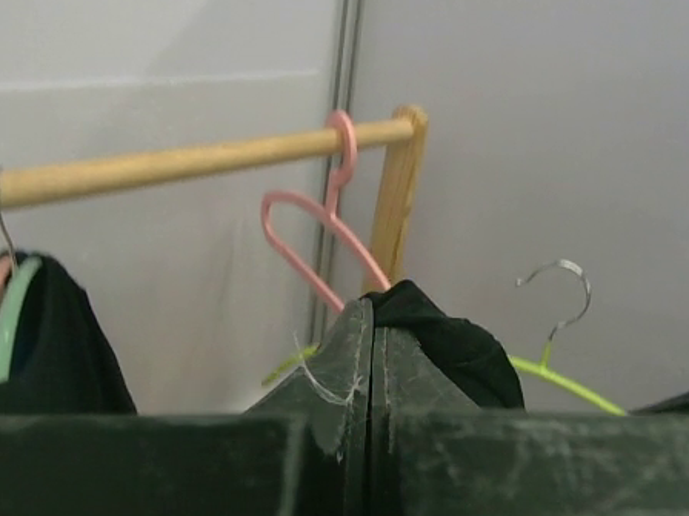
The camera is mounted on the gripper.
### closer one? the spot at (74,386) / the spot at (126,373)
spot at (74,386)

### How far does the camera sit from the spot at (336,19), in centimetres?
90.9

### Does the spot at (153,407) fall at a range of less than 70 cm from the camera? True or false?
False

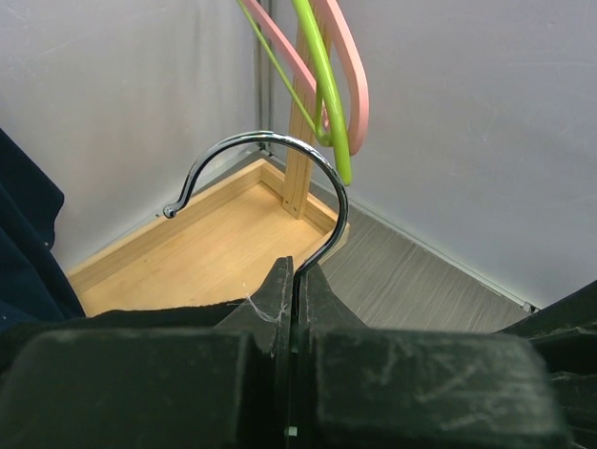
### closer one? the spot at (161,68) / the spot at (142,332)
spot at (142,332)

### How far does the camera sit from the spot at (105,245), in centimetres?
67.0

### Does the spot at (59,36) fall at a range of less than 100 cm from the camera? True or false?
True

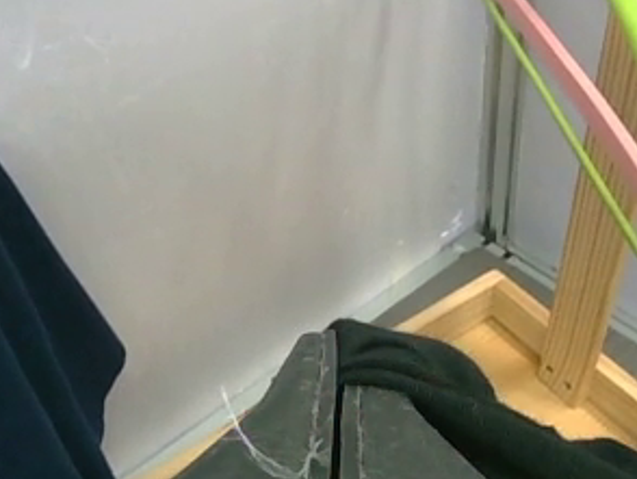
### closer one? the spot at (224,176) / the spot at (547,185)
spot at (224,176)

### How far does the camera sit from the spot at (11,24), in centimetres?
49.5

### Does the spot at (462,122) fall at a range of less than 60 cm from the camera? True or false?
False

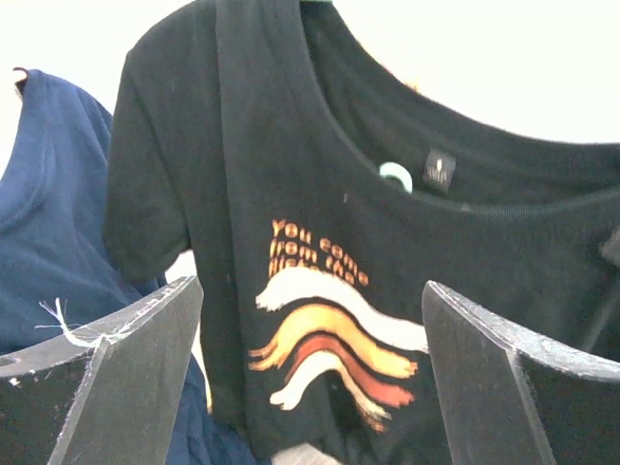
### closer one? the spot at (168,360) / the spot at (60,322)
spot at (168,360)

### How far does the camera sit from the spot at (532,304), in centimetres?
23.2

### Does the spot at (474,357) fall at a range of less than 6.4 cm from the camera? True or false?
False

